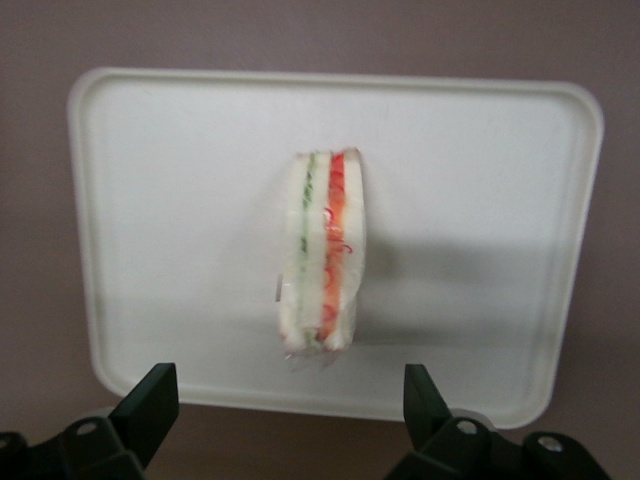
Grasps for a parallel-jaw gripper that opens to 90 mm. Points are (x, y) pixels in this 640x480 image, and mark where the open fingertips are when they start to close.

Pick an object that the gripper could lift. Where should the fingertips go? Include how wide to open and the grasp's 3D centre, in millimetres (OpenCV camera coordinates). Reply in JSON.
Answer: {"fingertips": [[271, 245], [383, 246]], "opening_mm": 68, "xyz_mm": [2, 0, 235]}

